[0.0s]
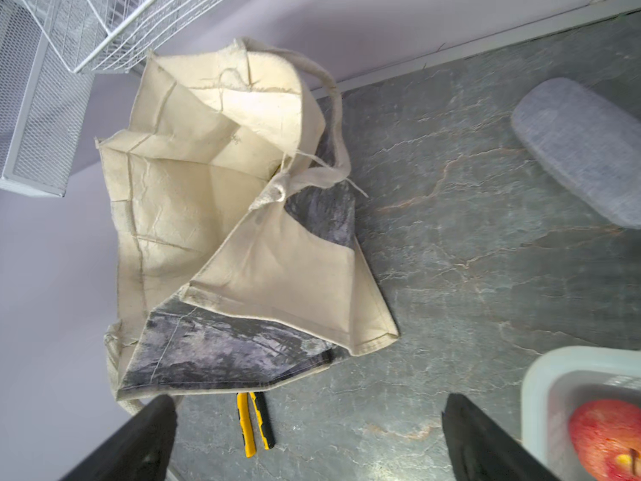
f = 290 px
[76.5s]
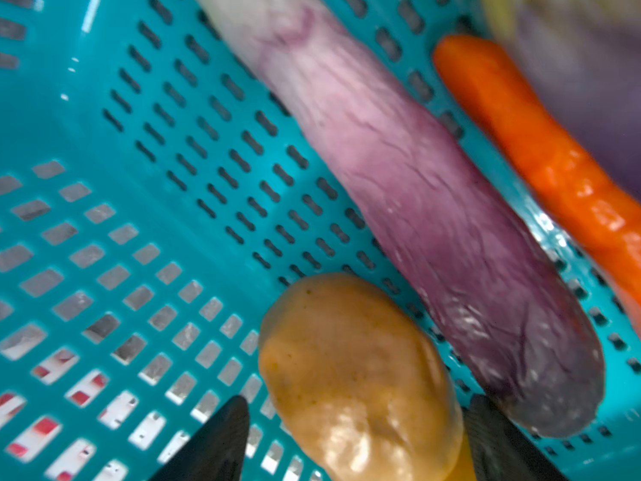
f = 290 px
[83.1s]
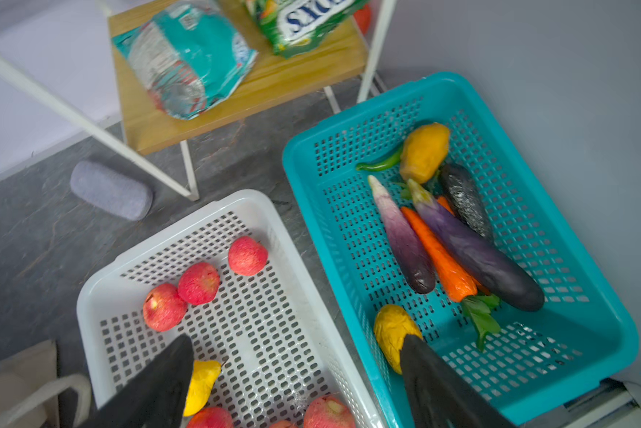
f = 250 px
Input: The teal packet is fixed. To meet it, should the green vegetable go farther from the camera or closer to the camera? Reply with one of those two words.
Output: closer
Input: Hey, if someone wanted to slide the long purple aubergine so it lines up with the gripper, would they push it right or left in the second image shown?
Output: left
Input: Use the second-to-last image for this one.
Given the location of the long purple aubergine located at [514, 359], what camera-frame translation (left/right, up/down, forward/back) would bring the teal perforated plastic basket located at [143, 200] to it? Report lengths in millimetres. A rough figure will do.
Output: 130 millimetres to the right, 46 millimetres down, 42 millimetres back
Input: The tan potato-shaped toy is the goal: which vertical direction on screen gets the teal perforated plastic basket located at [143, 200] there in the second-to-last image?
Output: down
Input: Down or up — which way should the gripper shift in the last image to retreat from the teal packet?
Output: down
